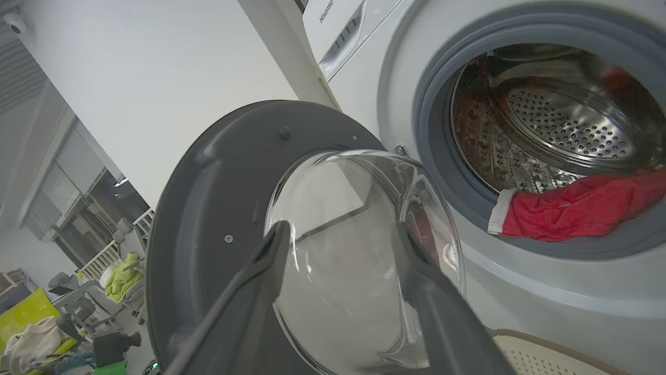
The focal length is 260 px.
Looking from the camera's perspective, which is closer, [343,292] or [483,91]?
[343,292]

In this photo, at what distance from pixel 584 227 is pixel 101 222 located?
12.789 feet

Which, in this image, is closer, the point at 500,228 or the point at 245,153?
the point at 245,153

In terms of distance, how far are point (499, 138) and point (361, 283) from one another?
50.0 centimetres

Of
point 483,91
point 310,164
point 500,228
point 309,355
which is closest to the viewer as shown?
point 309,355

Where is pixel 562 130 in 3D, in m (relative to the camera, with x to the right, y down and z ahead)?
(0.469, -0.112, 0.498)

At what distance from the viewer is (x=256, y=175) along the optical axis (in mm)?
244

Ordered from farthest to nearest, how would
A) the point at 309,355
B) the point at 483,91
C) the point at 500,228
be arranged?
the point at 483,91 → the point at 500,228 → the point at 309,355

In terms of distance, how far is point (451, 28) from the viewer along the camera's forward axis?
276 millimetres

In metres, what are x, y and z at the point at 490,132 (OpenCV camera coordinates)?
(0.348, -0.116, 0.548)

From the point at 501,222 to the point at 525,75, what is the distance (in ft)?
1.056

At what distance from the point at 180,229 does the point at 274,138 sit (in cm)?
12.7

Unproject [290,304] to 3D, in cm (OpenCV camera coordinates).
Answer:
(-3.5, 10.2, 21.6)

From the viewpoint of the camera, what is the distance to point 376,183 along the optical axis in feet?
0.942

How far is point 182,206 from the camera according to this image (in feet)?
0.690

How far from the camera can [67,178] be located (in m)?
2.783

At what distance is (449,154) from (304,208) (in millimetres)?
307

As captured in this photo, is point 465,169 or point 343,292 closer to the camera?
point 343,292

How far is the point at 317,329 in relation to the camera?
219 millimetres

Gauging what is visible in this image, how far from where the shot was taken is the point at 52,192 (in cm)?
286.0

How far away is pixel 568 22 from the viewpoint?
0.198 metres

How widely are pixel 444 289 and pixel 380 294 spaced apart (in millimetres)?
190

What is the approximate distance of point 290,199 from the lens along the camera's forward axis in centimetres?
24.8
